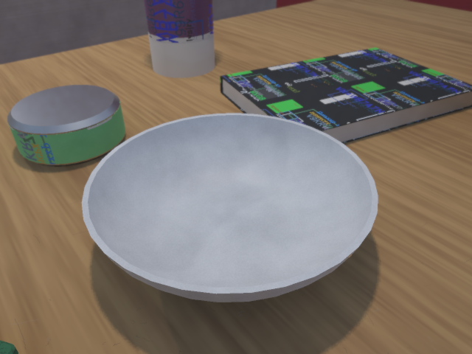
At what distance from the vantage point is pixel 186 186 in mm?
264

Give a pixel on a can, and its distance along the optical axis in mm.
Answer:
(67, 125), 277 mm

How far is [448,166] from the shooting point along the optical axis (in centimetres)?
29.2

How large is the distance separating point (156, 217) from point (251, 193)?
0.213ft

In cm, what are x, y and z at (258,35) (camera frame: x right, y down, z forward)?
(3.4, -21.6, 58.4)

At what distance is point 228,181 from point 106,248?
11.6 centimetres

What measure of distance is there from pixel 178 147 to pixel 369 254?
14.5 cm

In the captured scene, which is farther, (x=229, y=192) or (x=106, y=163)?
(x=229, y=192)

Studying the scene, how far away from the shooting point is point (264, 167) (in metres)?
0.273

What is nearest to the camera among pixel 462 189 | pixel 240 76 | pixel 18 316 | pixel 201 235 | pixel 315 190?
pixel 18 316

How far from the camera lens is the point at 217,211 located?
24.5 cm

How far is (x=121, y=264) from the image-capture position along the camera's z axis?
0.164 meters

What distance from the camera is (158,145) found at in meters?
0.265

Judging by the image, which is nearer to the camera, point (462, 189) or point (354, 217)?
point (354, 217)

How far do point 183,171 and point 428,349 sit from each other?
177 mm

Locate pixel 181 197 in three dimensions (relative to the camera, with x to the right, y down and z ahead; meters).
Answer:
(-0.037, 0.014, 0.256)

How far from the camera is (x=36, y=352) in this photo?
0.173 meters

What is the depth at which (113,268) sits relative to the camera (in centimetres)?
21.3
